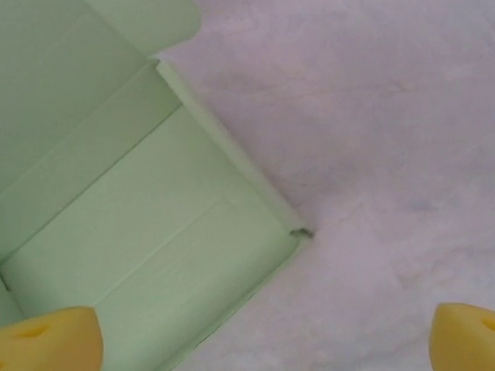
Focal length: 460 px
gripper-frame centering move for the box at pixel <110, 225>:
left: 8cm / down: 7cm
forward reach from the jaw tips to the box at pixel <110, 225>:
14cm
